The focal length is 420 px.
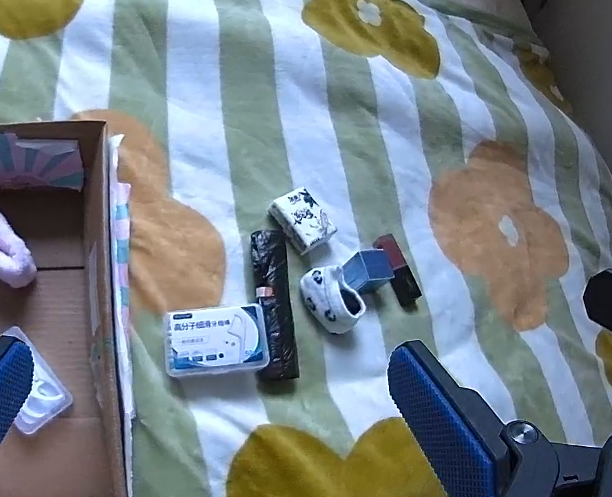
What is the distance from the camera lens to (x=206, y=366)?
1.095 feet

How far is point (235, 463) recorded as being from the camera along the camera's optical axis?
0.32m

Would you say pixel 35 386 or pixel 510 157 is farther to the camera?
pixel 510 157

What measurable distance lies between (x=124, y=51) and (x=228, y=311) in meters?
0.34

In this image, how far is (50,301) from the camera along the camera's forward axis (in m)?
0.32

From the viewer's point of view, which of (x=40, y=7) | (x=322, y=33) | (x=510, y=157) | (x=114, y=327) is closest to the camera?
(x=114, y=327)

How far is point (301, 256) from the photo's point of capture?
444 millimetres

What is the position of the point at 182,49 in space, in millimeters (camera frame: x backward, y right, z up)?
(-469, -145, 246)

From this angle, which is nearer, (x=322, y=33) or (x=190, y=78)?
(x=190, y=78)

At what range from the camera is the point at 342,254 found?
469 mm

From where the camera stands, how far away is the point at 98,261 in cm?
28.4

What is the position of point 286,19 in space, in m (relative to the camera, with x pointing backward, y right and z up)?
(-0.544, -0.016, 0.322)

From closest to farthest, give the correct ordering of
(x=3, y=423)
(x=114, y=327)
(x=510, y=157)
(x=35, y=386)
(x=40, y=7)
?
(x=3, y=423) < (x=114, y=327) < (x=35, y=386) < (x=40, y=7) < (x=510, y=157)

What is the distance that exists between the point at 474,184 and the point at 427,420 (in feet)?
1.79

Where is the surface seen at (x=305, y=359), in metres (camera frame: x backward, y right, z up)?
(-0.402, 0.002, -0.106)

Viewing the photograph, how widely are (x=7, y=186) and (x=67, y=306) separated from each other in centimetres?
13.4

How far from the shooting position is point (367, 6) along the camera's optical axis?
61.4cm

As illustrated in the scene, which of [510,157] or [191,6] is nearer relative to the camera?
[191,6]

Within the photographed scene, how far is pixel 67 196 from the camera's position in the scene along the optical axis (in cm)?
35.8

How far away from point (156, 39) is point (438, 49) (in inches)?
17.69

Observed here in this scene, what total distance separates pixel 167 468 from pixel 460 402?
292mm

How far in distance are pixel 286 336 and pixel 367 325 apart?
0.10 m

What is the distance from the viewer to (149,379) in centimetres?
32.6
